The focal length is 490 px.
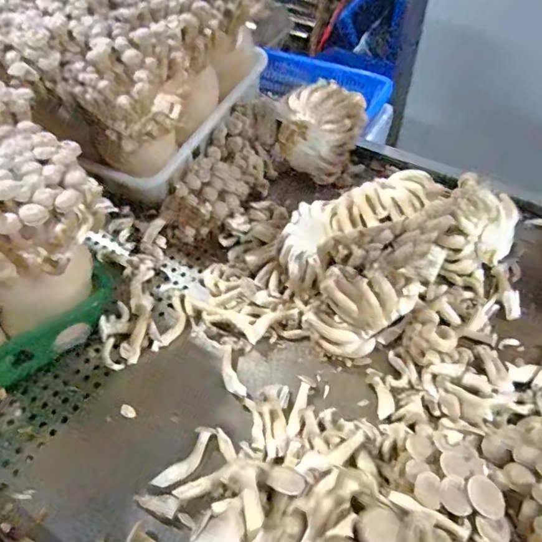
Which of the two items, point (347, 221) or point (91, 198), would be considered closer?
point (91, 198)

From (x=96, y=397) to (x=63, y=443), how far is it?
6.9 centimetres

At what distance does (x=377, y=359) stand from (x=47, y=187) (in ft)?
1.566

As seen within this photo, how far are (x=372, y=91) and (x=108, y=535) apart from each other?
133.4 cm

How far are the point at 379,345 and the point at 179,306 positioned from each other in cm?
30.7

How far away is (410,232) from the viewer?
0.655 m

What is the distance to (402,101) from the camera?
1.685 metres

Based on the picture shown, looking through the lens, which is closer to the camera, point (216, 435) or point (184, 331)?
point (216, 435)

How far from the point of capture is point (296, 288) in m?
0.759

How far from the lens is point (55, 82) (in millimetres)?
764

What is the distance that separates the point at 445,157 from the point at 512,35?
40.1 cm

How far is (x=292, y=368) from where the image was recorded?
0.692 metres

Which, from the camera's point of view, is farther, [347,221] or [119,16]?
[119,16]

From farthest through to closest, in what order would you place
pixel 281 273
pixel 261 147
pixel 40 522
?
pixel 261 147 > pixel 281 273 > pixel 40 522

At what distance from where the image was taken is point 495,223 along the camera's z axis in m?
0.713

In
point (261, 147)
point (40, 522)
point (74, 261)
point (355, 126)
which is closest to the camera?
point (40, 522)

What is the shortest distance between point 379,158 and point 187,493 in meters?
0.733

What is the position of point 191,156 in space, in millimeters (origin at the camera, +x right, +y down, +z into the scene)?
(-148, -215, 912)

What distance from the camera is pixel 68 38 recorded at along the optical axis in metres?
0.760

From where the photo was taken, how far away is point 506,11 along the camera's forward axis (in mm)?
1426

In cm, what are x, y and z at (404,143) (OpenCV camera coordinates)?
(47.3, -45.3, 173.7)

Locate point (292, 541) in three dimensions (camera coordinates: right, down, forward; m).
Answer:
(0.015, 0.192, 0.346)

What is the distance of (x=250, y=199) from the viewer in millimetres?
905
